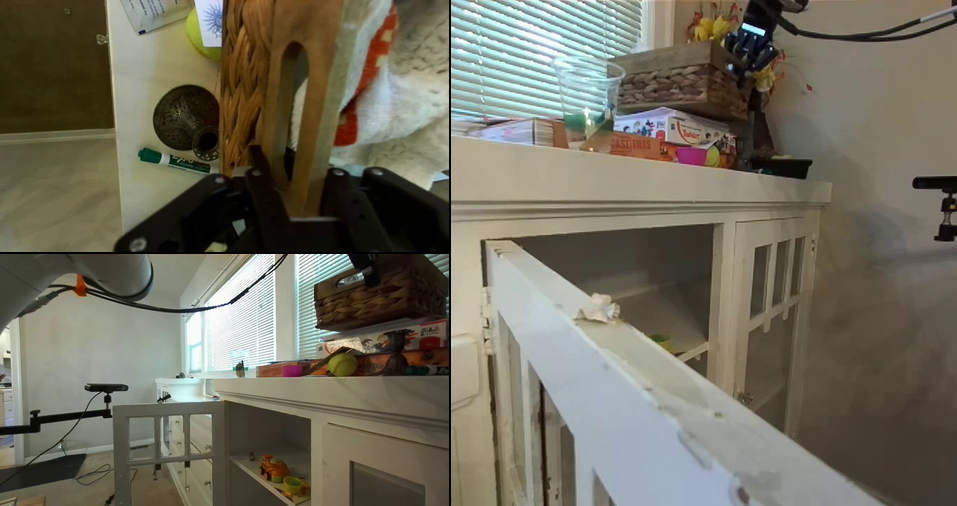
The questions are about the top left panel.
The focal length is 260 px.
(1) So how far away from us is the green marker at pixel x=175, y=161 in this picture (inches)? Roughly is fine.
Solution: Roughly 14 in.
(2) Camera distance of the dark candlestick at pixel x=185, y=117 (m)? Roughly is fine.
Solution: About 0.32 m from the camera.
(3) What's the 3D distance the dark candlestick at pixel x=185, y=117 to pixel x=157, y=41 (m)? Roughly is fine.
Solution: ~0.10 m
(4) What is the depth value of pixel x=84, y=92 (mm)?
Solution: Its depth is about 1260 mm.
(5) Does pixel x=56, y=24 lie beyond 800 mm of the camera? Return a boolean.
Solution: True
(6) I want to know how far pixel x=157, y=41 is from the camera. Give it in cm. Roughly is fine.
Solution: The camera is 30 cm from pixel x=157, y=41.
